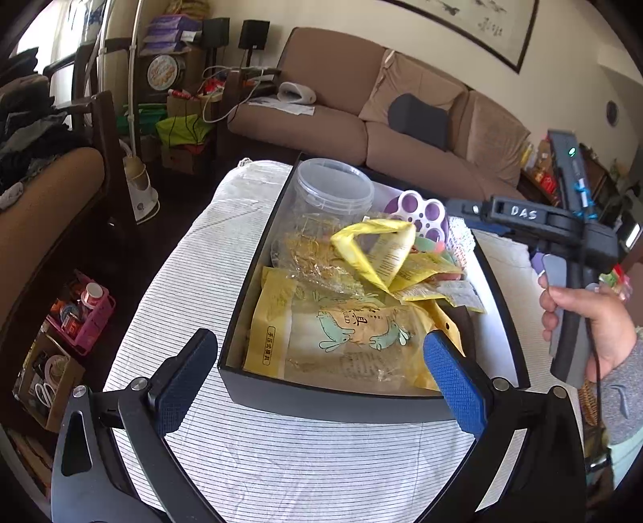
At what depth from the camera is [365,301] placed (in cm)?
21.1

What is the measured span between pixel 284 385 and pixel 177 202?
111.1cm

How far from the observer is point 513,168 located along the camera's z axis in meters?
1.24

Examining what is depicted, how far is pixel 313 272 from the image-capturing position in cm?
21.8

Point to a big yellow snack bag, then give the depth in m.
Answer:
[334, 338], 0.174 m

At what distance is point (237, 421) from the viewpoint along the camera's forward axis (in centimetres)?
18.9

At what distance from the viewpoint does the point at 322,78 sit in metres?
1.15

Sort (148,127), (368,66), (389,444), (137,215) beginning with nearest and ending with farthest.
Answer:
(389,444), (137,215), (148,127), (368,66)

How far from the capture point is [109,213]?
560 mm

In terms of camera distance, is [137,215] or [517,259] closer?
[517,259]

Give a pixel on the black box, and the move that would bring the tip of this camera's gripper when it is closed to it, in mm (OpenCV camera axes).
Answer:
[334, 400], offset (10, 58, 12)

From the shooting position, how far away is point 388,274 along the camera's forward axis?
0.790 feet

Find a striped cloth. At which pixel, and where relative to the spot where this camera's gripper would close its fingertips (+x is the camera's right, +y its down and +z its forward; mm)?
(281, 463), offset (-34, 156, 39)

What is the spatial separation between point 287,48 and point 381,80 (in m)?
0.62

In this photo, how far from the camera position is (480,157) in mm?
1246

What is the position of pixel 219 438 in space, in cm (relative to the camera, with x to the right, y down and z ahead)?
(-9.3, 16.8, 17.2)

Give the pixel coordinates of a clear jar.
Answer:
(330, 201)

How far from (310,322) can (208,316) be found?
152 millimetres

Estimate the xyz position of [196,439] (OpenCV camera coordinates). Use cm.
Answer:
(-11.4, 16.9, 16.3)

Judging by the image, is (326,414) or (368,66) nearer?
(326,414)

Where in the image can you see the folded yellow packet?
[378, 252]

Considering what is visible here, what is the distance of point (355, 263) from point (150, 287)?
25.8cm
